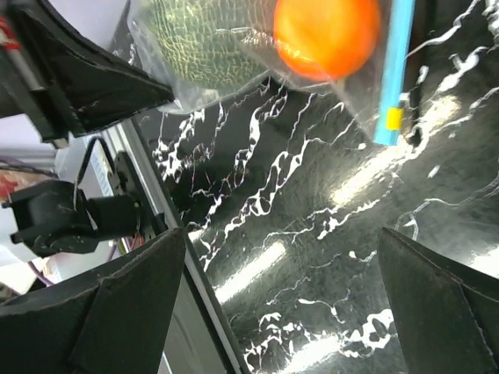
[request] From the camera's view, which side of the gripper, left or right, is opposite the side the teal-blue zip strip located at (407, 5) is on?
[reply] left
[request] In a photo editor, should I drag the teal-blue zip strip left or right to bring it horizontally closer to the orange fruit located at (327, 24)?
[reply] left
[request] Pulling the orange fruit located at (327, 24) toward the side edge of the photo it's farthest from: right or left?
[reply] left
